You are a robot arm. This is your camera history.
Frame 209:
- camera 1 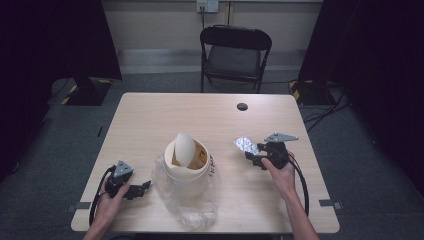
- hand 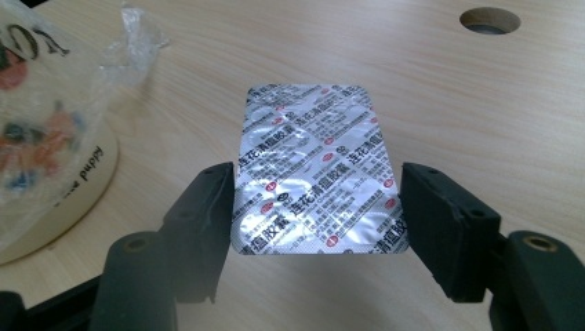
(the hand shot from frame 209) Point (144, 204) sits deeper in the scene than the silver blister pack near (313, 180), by 10.6 centimeters.
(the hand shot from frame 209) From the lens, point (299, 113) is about 11.2 centimeters away.
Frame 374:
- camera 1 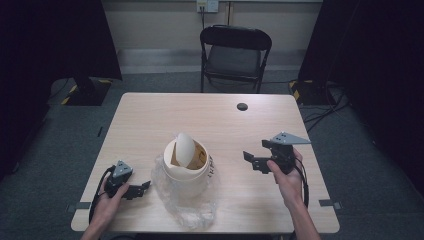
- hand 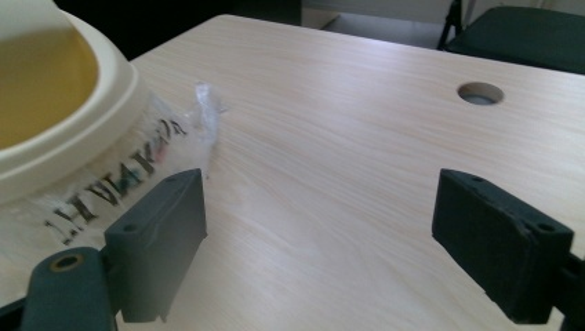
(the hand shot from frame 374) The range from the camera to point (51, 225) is 16.2 centimeters.
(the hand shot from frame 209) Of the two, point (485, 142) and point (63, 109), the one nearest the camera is point (63, 109).
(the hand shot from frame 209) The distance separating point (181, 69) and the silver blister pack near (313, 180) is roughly 24.7 centimeters.
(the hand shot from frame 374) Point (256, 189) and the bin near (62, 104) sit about 16.6 centimeters from each other.
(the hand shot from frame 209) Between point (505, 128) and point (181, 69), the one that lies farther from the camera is point (181, 69).
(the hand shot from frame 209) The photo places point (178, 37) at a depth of 32.6 centimeters.
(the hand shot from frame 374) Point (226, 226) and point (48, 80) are 16.6 centimeters apart.
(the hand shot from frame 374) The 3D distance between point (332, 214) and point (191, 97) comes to 28.8 centimeters.
